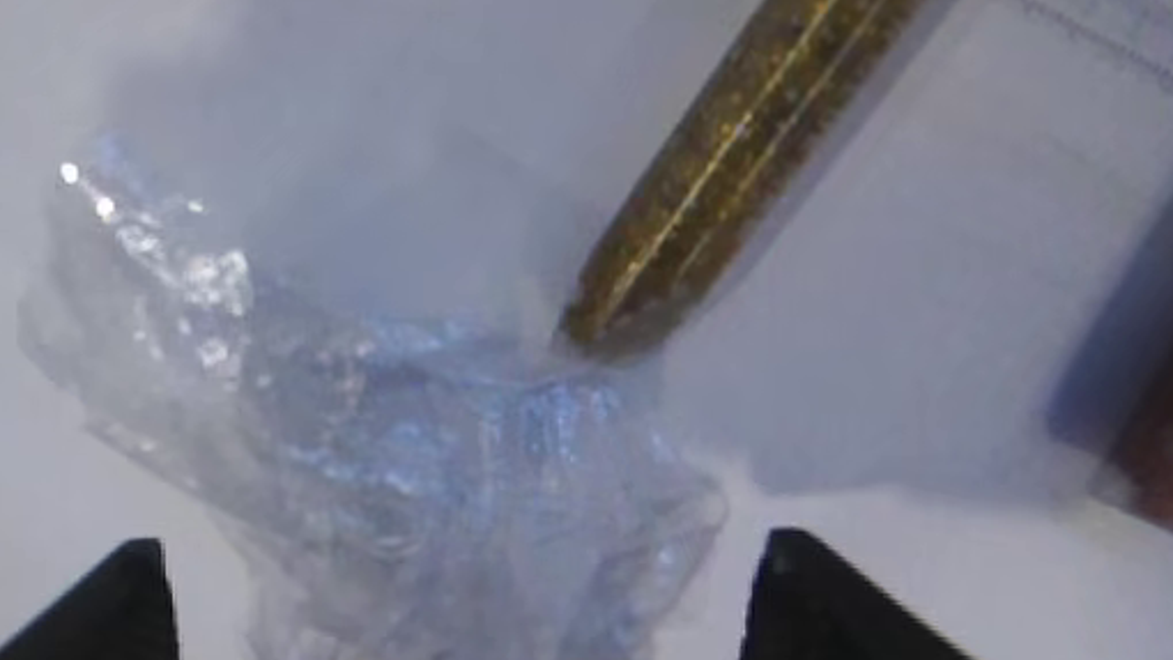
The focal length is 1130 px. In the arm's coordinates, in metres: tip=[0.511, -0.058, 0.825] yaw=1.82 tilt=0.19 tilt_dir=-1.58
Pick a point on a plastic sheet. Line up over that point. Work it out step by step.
Plastic sheet: pixel (392, 557)
Where the gripper would land: (495, 427)
Gap right in the image ≈ -0.014 m
Gap up in the image ≈ -0.021 m
Image right, in the arm's axes = (cos(yaw), sin(yaw)) = (cos(1.82), sin(1.82)) = (-0.247, 0.969)
Image up, in the arm's axes = (-sin(yaw), cos(yaw)) = (-0.969, -0.247)
Move = gap right · image right + gap up · image up = -0.014 · (-0.247, 0.969) + (-0.021) · (-0.969, -0.247) = (0.024, -0.008) m
New position = tip + move = (0.511, -0.058) + (0.024, -0.008) = (0.535, -0.066) m
Length of the move = √(0.024² + (-0.008)²) = 0.025 m
Lined up already (within 0.02 m)? 0.025 ≥ 0.02, so no
